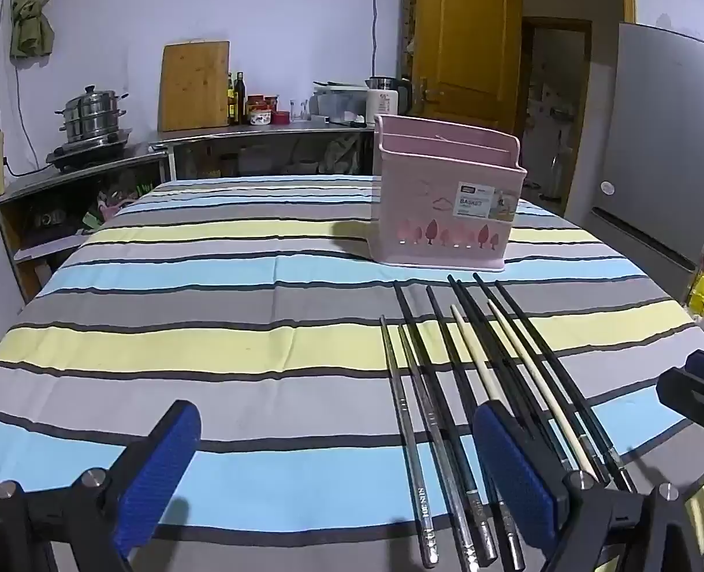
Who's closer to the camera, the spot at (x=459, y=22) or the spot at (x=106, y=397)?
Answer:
spot at (x=106, y=397)
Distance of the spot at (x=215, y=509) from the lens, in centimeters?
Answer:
13.1
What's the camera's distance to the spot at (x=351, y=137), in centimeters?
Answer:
170.8
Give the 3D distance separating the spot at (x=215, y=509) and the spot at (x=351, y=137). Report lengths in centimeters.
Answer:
179.7
